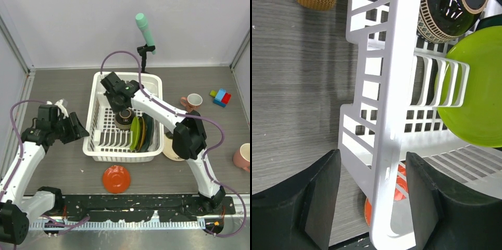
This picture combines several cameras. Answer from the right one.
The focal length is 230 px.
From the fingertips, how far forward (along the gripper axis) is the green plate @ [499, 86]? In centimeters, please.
Looks like 14.5 centimeters.
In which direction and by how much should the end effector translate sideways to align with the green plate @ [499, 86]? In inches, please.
6.5 inches to the right, roughly.
